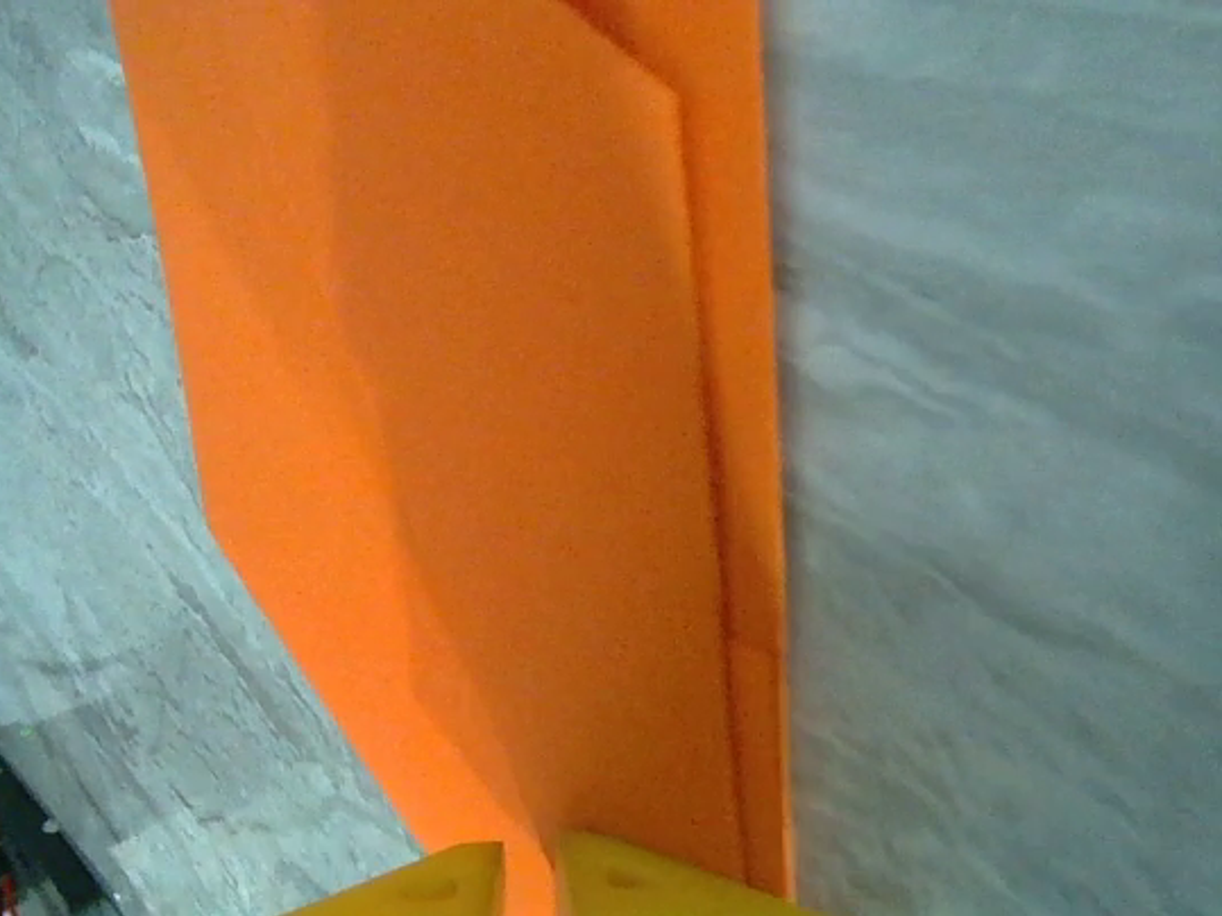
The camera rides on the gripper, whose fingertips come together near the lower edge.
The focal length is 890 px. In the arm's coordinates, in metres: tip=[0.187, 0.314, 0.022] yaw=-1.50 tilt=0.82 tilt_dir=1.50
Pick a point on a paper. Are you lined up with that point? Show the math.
Paper: at (474, 411)
Going straight down, the gripper lands at: (567, 856)
Gap right in the picture ≈ -0.011 m
Gap up in the picture ≈ 0.048 m
Picture right, in the arm's axes = (cos(yaw), sin(yaw)) = (cos(-1.50), sin(-1.50)) = (0.071, -0.997)
Picture up, in the arm's axes = (-sin(yaw), cos(yaw)) = (0.997, 0.071)
Move = gap right × picture right + gap up × picture up = -0.011 × (0.071, -0.997) + 0.048 × (0.997, 0.071) = (0.047, 0.014) m
New position = tip + move = (0.187, 0.314) + (0.047, 0.014) = (0.234, 0.328) m
Distance to move = √(0.047² + 0.014²) = 0.049 m
Lined up (within 0.02 m)? 0.049 ≥ 0.02, so no
